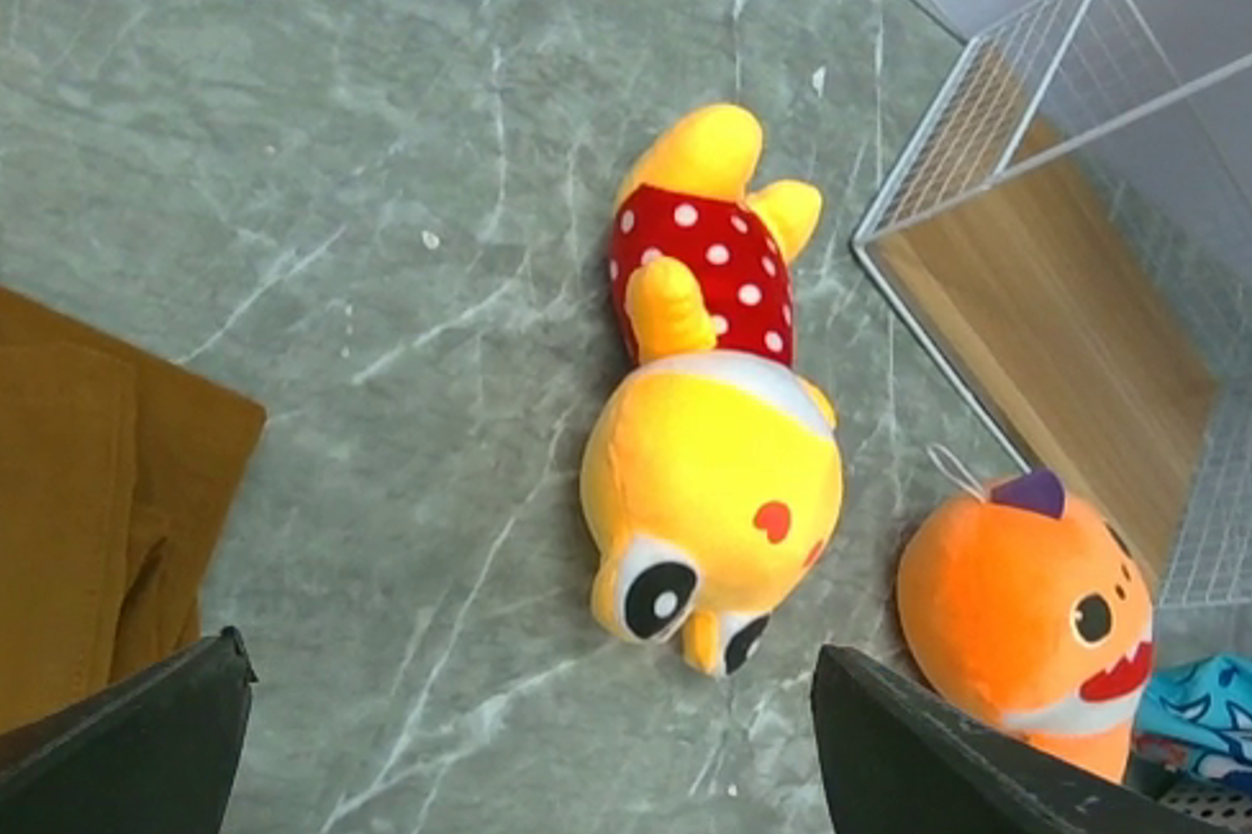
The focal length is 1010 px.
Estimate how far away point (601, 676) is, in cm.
40.0
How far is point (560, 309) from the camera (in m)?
0.409
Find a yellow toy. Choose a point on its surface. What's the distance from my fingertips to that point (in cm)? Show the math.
Where the fingertips would meet: at (528, 665), depth ≈ 14.9 cm
Yellow toy: at (711, 455), depth ≈ 33.3 cm
Forward = object depth - fingertip depth = 33.3 - 14.9 = 18.4 cm
Right of the fingertips ≈ 5.3 cm
Down from the fingertips ≈ -4.7 cm
Total distance = √(forward² + right² + down²) = √(18.4² + 5.3² + (-4.7)²) = 19.7 cm
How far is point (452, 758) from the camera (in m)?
0.362
